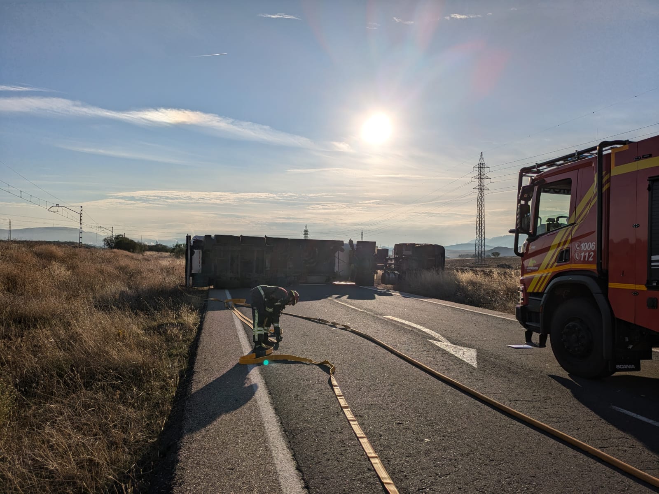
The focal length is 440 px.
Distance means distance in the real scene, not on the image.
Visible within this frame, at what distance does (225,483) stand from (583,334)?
5.07 metres

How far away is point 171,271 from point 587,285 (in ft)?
71.7

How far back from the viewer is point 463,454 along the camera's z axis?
3590mm

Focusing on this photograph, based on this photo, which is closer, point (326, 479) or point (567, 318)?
point (326, 479)

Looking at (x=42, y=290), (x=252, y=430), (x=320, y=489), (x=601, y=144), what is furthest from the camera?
(x=42, y=290)

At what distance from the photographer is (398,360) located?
22.1ft

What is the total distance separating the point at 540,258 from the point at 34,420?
6.98 metres

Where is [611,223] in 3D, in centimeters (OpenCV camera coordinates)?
(355, -30, 558)

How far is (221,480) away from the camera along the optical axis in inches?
123

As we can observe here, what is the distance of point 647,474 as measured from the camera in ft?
10.8

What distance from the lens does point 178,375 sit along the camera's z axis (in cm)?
587

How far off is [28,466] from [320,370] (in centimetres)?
343

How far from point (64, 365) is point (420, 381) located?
15.9ft

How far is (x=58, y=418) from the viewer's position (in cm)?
438

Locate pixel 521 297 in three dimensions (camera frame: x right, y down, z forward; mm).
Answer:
(3198, 836, 7371)

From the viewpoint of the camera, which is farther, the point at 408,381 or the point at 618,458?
the point at 408,381

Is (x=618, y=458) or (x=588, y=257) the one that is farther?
(x=588, y=257)

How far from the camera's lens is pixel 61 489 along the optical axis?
3.17 metres

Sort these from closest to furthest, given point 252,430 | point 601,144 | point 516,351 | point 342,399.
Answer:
point 252,430 → point 342,399 → point 601,144 → point 516,351

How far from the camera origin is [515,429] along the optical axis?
162 inches

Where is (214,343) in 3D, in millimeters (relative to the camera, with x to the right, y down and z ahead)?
(-2013, 1698, 7770)

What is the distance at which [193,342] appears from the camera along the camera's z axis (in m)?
7.97

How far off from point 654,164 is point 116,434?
6.27 meters
